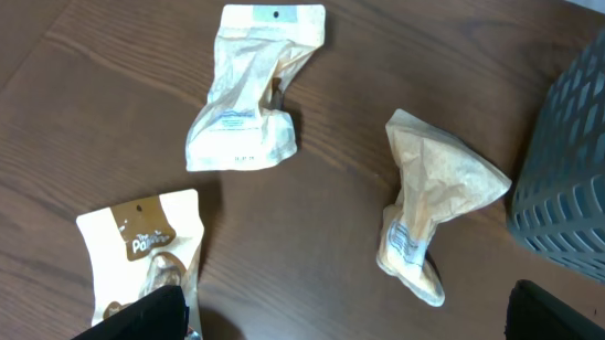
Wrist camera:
**Find a brown-labelled pouch and give the pixel. If it isn't there, say 'not visible'.**
[146, 245]

**Locate a white pouch and estimate the distance from the camera (centimetres). If it isn't there, say 'not visible'.**
[250, 91], 40.3 cm

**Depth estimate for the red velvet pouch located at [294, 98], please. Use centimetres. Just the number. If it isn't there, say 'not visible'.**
not visible

